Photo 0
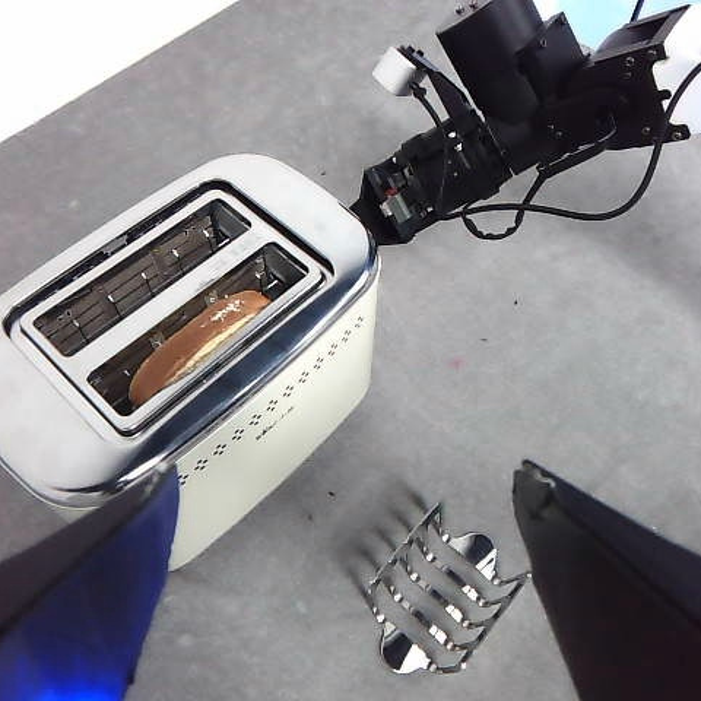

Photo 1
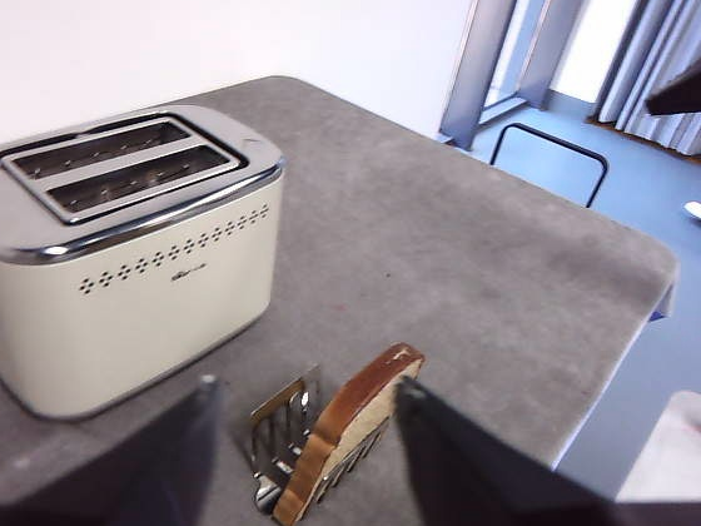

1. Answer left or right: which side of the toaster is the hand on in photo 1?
right
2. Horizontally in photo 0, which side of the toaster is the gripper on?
right
